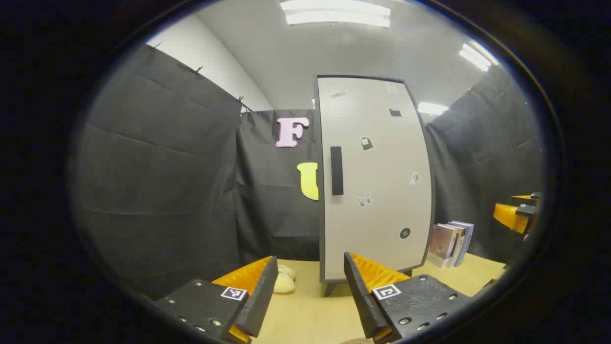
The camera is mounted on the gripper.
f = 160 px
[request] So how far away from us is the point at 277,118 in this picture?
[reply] The point at 277,118 sits about 1.43 m away.
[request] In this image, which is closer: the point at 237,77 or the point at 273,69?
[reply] The nearer one is the point at 237,77.
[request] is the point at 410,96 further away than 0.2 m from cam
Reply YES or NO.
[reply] YES
